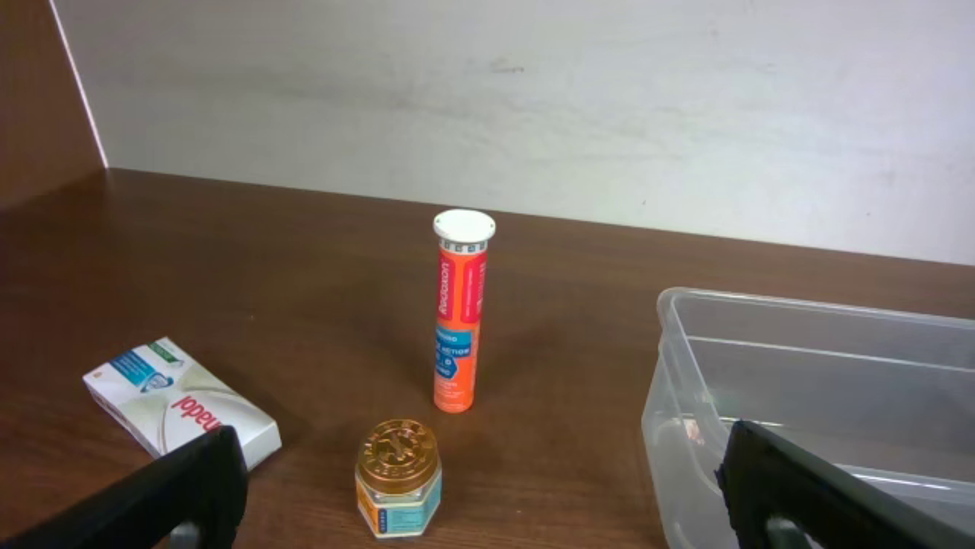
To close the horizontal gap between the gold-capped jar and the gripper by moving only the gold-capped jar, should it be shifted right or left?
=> Right.
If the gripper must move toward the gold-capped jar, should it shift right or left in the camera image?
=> Left.
